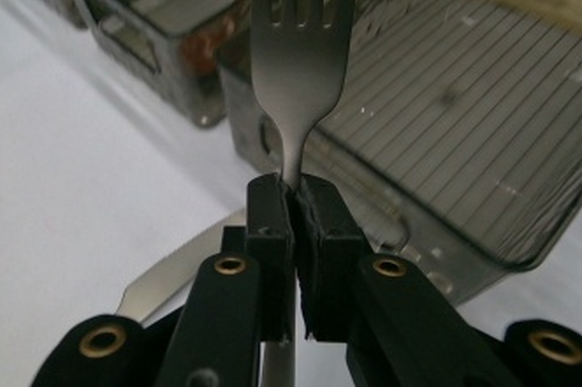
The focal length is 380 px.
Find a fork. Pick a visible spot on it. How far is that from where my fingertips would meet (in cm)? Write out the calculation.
Where the fingertips would meet: at (279, 205), depth ≈ 11.2 cm
Fork: at (298, 46), depth ≈ 9.4 cm
Ahead = object depth − fingertip depth = 9.4 − 11.2 = -1.8 cm
Right of the fingertips ≈ 0.3 cm
Down from the fingertips ≈ -4.0 cm
Straight-line distance = √(ahead² + right² + down²) = √((-1.8)² + 0.3² + (-4.0)²) = 4.4 cm
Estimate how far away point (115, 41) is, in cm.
27.4
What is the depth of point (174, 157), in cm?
24.9
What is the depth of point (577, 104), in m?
0.24
